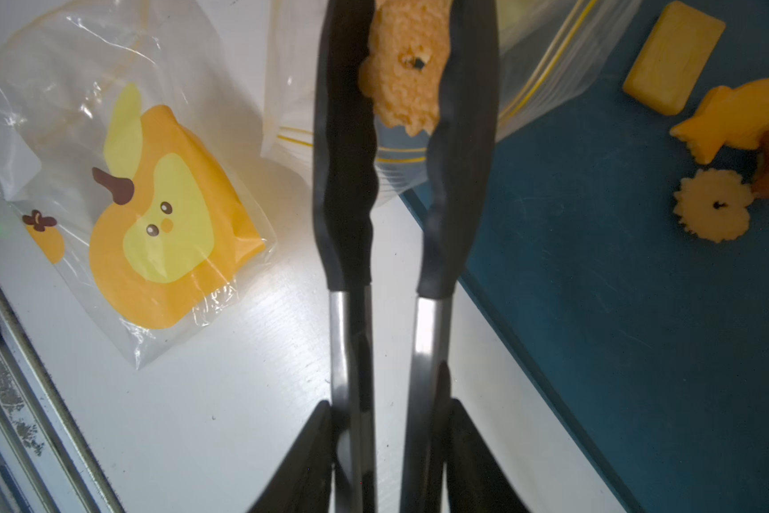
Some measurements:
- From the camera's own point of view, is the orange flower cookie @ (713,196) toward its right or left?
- Right
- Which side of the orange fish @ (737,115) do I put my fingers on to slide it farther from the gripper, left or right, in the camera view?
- Left
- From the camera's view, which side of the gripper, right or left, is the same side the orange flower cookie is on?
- Right
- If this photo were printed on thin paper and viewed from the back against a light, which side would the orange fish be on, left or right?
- Left
